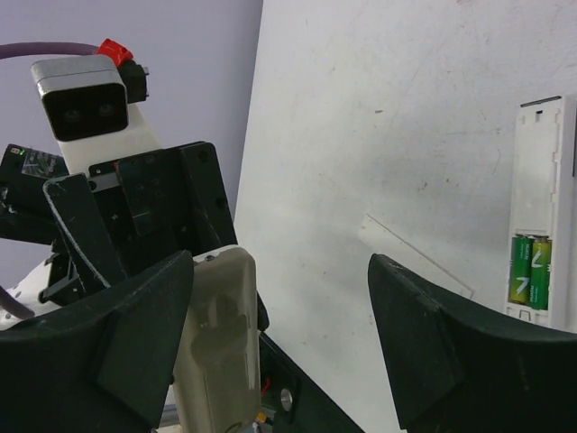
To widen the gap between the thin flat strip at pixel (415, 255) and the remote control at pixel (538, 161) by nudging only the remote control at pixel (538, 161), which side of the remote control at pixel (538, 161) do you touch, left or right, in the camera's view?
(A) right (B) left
B
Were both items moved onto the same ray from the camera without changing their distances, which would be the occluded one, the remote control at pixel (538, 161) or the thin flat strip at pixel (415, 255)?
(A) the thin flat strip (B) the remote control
A
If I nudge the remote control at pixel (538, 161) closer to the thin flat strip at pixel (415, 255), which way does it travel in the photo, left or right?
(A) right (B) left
B
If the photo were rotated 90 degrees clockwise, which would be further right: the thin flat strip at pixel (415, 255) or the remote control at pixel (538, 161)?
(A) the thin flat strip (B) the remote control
B
